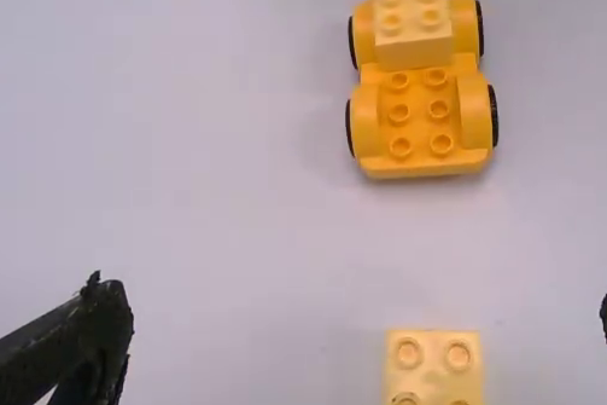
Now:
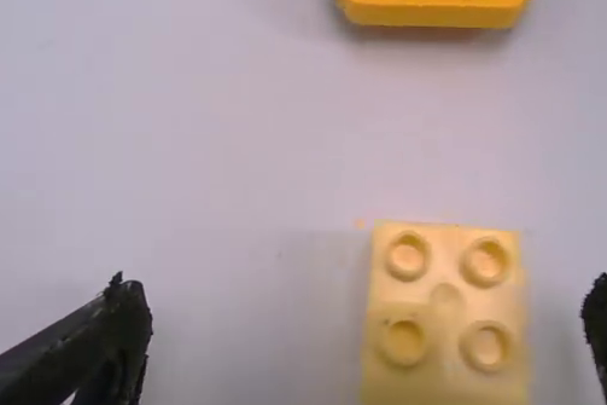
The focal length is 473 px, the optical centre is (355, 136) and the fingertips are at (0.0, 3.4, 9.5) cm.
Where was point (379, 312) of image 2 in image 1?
[389, 394]
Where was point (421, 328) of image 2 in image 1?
[417, 404]
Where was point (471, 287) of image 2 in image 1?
[448, 373]
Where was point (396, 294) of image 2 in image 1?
[400, 380]
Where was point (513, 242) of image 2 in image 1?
[476, 340]
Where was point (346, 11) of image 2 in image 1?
[363, 169]
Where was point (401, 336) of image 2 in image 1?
out of view
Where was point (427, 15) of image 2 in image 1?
[418, 172]
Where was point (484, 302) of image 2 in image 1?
[457, 384]
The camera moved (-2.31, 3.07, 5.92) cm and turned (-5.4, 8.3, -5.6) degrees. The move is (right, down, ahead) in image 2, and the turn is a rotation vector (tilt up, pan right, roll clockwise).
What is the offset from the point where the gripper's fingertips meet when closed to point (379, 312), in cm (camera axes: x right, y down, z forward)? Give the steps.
Match in image 1: (389, 394)
Lens distortion: small
With the camera's turn undone = (389, 394) rotated by (5.4, -8.3, 5.6) degrees = (298, 338)
Parallax in x = 298 - 379 = -81 px
Pixels from centre = 298 - 355 = -57 px
Depth = (focal length × move right - pixels from centre × move ahead) / parallax = (473 × (-2.31) - (-57) × 5.92) / (-81) = (-1092.63 - (-337.44)) / (-81) = -755.19 / (-81) = 9.3 cm
Right of the camera = (x - centre x) × depth / focal length = (379 - 355) × 9.3 / 473 = 0.5 cm
Down from the camera = (y - centre y) × depth / focal length = (312 - 136) × 9.3 / 473 = 3.5 cm
From the fingertips = (right, down, depth) - fingertips = (0.5, 3.5, 9.3) - (0.0, 3.4, 9.5) = (0.5, 0.1, -0.2) cm
Would closing now pinch that exact spot? yes
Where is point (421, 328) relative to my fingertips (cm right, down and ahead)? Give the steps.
Match in image 1: (417, 404)
Lens distortion: small
With the camera's turn undone = (417, 404) rotated by (5.4, -8.3, 5.6) degrees = (324, 348)
Parallax in x = 324 - 421 = -97 px
Pixels from centre = 324 - 355 = -31 px
Depth = (focal length × move right - pixels from centre × move ahead) / parallax = (473 × (-2.31) - (-31) × 5.92) / (-97) = (-1092.63 - (-183.52)) / (-97) = -909.11 / (-97) = 9.4 cm
Right of the camera = (x - centre x) × depth / focal length = (421 - 355) × 9.4 / 473 = 1.3 cm
Down from the camera = (y - centre y) × depth / focal length = (328 - 136) × 9.4 / 473 = 3.8 cm
From the fingertips = (right, down, depth) - fingertips = (1.3, 3.8, 9.4) - (0.0, 3.4, 9.5) = (1.3, 0.4, -0.1) cm
Would closing now pinch that exact spot? yes
